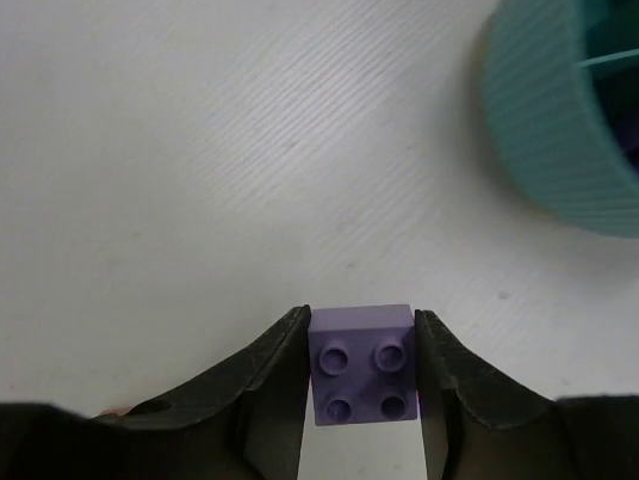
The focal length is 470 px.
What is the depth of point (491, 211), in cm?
24.2
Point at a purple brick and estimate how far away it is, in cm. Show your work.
Position in the image: (361, 345)
Opposite edges: (359, 306), (366, 422)
Apparent size = √((366 - 359)² + (422 - 306)²) = 116 px
Physical size ≈ 3.3 cm
Depth = focal length × physical size / apparent size = 470 × 3.3 / 116 = 13.4 cm
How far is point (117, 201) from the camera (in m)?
0.205
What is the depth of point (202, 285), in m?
0.215
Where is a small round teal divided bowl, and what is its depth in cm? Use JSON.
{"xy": [545, 69], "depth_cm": 16.0}
